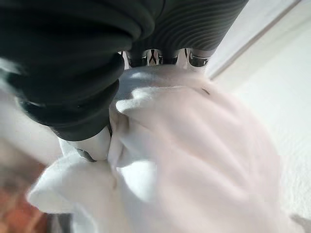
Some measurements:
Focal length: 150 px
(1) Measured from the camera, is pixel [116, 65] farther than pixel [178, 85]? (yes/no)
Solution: no
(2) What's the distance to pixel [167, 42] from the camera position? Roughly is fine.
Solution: around 0.08 m
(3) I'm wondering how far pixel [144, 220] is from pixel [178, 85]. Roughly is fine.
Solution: around 0.08 m
